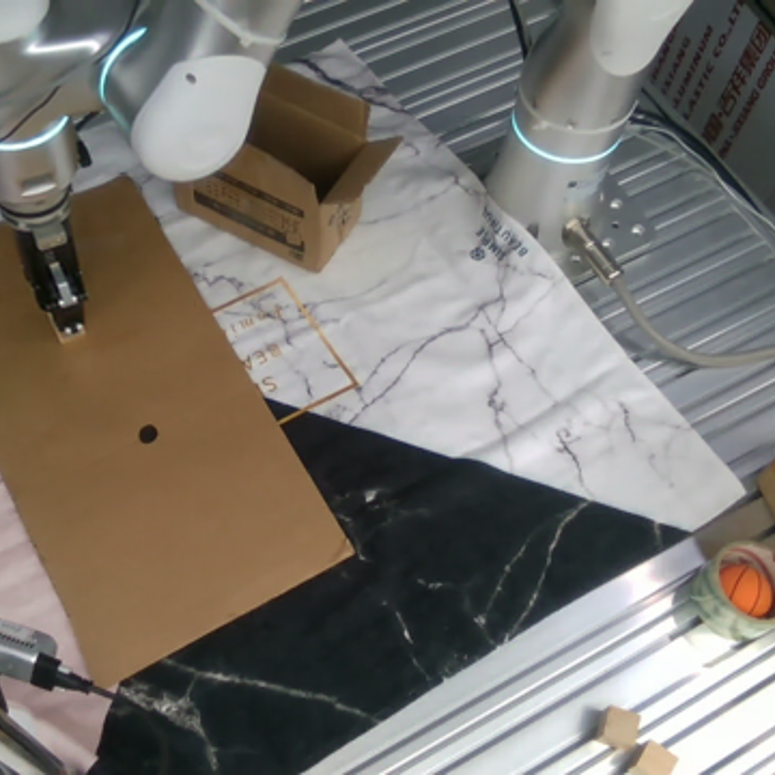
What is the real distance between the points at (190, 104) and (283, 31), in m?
0.087
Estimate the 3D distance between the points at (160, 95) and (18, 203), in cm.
21.8
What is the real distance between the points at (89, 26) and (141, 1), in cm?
5.1
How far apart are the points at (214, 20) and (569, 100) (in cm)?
45.4
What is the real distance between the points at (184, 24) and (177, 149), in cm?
9.3
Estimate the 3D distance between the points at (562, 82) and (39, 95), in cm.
51.9
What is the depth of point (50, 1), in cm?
74.8
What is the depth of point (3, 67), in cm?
75.9
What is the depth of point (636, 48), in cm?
95.0
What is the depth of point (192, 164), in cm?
78.8
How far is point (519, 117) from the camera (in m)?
1.088
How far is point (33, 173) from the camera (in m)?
0.862
